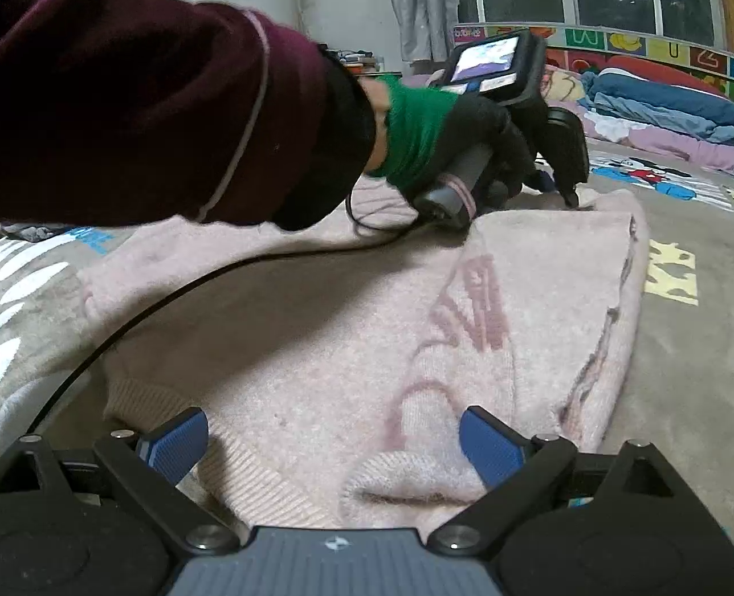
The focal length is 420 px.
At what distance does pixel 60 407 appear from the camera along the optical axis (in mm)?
178

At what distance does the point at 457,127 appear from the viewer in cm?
25.6

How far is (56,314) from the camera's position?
0.26m

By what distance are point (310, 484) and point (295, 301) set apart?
120 mm

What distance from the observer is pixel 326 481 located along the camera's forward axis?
13.5 centimetres

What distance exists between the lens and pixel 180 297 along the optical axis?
25.2cm

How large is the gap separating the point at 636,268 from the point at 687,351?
0.236 feet

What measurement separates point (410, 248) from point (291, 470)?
0.579 ft

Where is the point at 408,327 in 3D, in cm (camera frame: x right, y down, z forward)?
(2.0, 1.4, 20.5)

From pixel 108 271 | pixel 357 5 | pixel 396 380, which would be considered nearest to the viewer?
pixel 396 380

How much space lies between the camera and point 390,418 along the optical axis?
0.505 feet

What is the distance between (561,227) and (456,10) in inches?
72.81

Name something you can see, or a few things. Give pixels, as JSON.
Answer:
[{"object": "black cable", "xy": [183, 291]}, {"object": "maroon sleeve", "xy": [82, 89]}]

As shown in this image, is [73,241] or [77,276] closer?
[77,276]

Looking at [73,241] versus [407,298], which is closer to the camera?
[407,298]

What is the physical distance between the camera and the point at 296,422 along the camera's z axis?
0.16 metres

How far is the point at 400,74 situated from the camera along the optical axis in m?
1.88

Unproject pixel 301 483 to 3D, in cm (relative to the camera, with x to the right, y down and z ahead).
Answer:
(-2.2, 6.4, 13.5)
